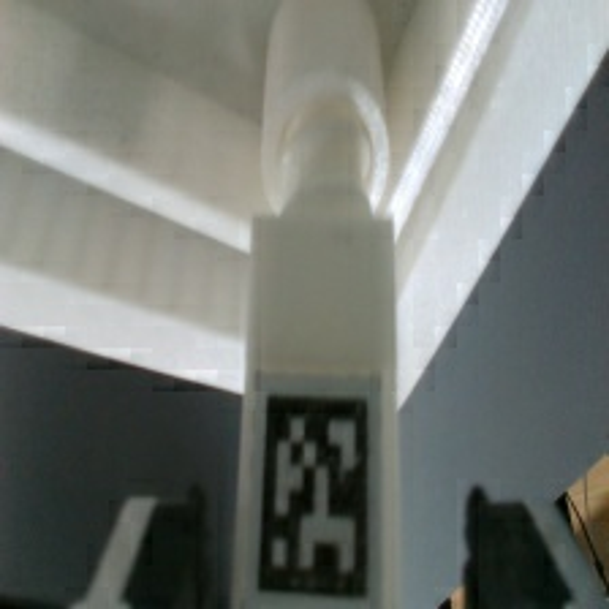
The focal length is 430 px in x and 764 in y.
### depth from camera for the point at (x=186, y=210)
[centimeters] Format: JSON
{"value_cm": 12.0}

### I'd like the distance from the camera to the point at (x=526, y=498). [centimeters] Format: JSON
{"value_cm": 26.9}

### Has the point at (x=69, y=36) got more than 5.8cm of space between it and the camera? Format: JSON
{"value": true}

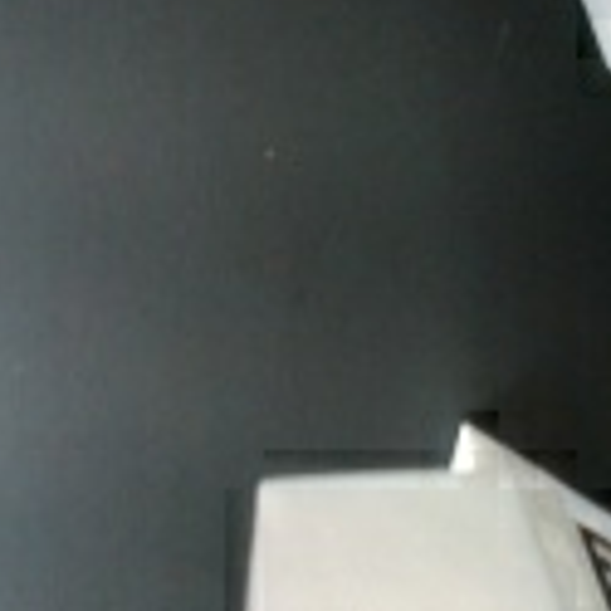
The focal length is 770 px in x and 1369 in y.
### depth from camera for the point at (x=222, y=17)
[centimeters] Format: JSON
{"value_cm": 12.1}

### I'd like the distance from the camera to the point at (x=168, y=349). [centimeters] Format: JSON
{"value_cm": 13.2}

### Has the point at (x=393, y=173) got more than 8cm of space between it and the camera? Format: JSON
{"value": true}

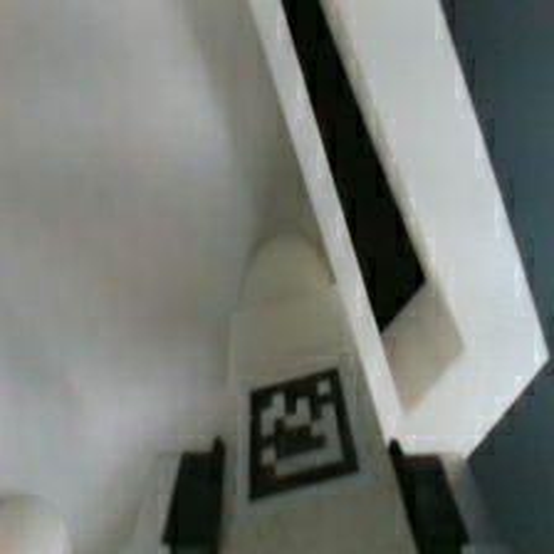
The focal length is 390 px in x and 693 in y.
### depth from camera for the point at (x=55, y=278)
[centimeters] Format: JSON
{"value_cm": 13.0}

### I'd like the distance from the camera to the point at (x=404, y=72). [centimeters] Format: JSON
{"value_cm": 9.8}

### Has the point at (x=290, y=218) got more than 20cm of space between it and the camera? Format: JSON
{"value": false}

